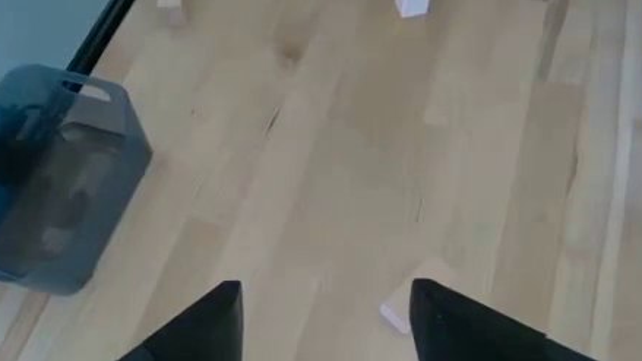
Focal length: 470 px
* **wrist-cam TCP alignment to the pale block at (397, 313):** Right by 0.086 metres and down by 0.155 metres
* **gripper advance to level with the pale block at (397, 313):** 0.255 metres
